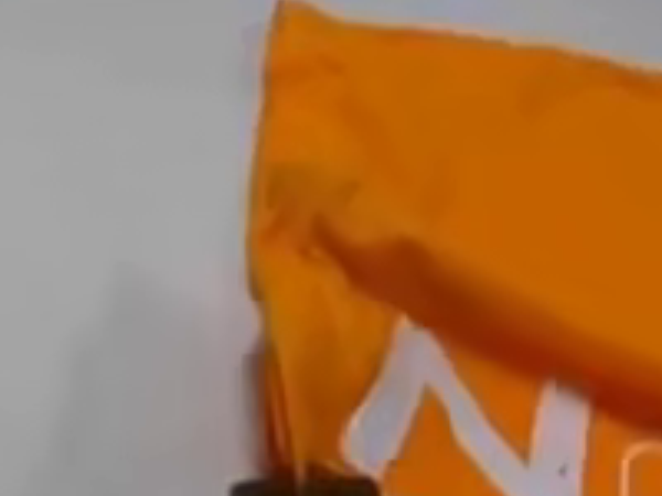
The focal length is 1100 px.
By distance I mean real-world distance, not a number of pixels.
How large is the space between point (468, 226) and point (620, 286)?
52 millimetres

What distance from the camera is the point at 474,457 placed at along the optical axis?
0.283m

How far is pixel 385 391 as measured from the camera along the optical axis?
29.7cm

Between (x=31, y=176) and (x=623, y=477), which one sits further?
(x=31, y=176)

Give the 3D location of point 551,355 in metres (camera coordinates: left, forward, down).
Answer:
(-0.062, 0.317, 0.030)

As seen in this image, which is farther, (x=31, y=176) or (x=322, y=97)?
(x=322, y=97)

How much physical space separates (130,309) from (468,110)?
18.6 cm

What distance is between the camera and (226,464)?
266 mm

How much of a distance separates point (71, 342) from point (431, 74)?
218mm

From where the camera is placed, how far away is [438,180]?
15.36 inches

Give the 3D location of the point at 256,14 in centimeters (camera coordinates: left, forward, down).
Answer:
(3.4, 47.9, -10.2)

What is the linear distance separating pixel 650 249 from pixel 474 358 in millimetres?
101

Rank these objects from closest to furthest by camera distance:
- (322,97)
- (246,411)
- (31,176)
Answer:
(246,411) < (31,176) < (322,97)

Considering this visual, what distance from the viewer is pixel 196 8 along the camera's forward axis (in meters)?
0.474

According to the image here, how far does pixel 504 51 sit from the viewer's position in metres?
0.477

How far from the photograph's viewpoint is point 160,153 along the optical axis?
0.374 metres

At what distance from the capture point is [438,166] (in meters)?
0.397

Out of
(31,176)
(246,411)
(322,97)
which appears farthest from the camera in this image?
(322,97)

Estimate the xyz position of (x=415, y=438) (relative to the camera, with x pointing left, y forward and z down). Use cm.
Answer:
(-2.1, 28.4, 4.9)

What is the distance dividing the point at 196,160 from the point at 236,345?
94 millimetres

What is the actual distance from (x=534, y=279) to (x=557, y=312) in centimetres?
2.4

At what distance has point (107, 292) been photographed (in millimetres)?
310
